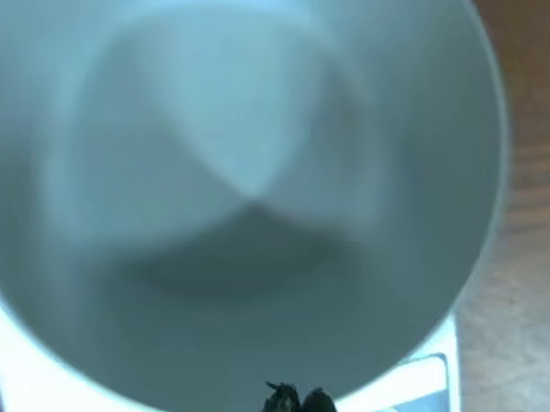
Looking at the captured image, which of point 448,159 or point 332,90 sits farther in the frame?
point 332,90

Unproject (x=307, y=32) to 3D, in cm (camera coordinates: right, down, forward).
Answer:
(1.0, -4.9, 16.4)

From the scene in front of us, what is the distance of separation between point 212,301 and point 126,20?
0.078 m

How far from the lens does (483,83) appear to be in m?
0.134

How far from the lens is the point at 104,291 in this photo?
145 mm

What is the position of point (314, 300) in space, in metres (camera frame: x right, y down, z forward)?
(0.011, 0.026, 0.160)

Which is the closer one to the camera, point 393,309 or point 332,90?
point 393,309

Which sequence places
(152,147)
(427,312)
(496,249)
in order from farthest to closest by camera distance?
(496,249) → (152,147) → (427,312)

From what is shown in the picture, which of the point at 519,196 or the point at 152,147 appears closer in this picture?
the point at 152,147

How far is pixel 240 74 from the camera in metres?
0.164

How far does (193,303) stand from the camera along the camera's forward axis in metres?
0.158

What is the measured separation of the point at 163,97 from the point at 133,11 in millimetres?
23

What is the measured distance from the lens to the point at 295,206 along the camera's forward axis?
16.9 cm

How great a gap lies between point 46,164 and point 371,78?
3.54 inches

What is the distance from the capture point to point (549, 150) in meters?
0.240

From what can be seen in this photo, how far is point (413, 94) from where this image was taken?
0.155 m

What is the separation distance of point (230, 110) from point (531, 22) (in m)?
0.148

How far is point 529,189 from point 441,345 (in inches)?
3.26

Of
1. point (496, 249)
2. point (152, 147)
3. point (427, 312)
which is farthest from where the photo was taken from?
point (496, 249)

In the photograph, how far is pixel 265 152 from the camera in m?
0.167

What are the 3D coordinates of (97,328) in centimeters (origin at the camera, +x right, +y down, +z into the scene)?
(-4.0, 2.8, 13.1)

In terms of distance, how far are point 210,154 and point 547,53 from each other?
0.161m

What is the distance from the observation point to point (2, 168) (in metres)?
0.126
